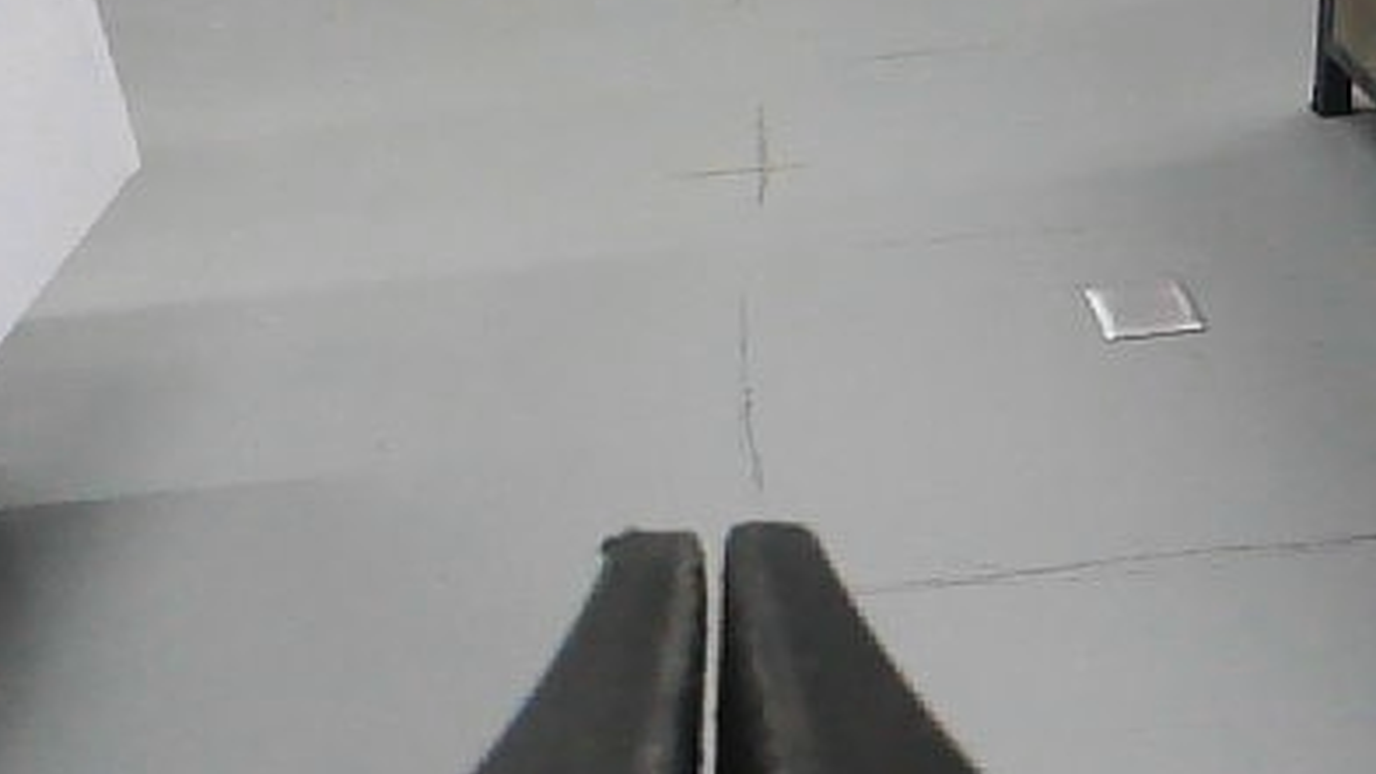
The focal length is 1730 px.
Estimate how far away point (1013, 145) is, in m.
2.483
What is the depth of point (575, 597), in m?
1.664
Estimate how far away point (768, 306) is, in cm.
214.1
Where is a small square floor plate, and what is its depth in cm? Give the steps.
Position in the image: (1153, 306)
Edge pixels: (1092, 316), (1197, 304)
Size in pixels = √((1197 − 1092)² + (316 − 304)²) = 106 px
True size ≈ 12.0 cm
Depth = focal length × true size ÷ size in pixels = 1730 × 12.0 ÷ 106 = 195.8 cm
